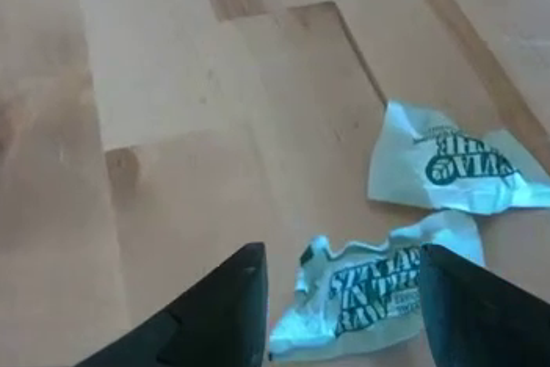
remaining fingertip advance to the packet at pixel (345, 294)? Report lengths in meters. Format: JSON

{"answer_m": 0.01}

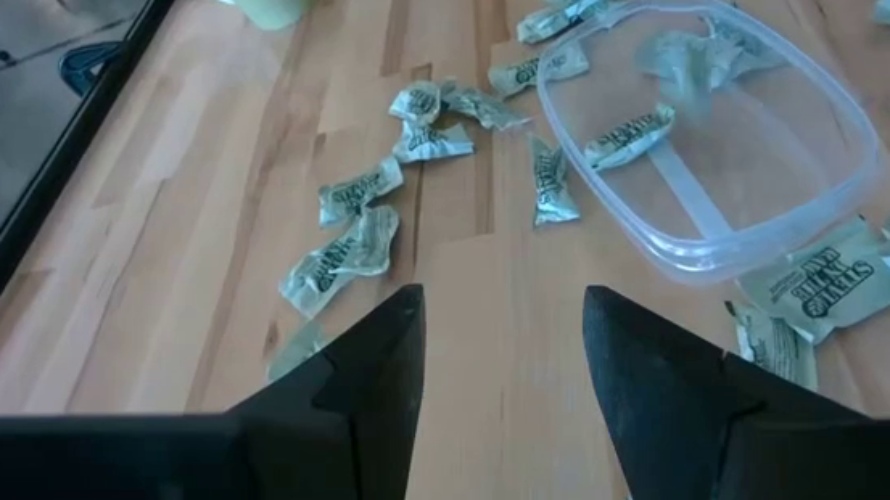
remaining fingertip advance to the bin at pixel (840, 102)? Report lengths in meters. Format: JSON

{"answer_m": 0.14}

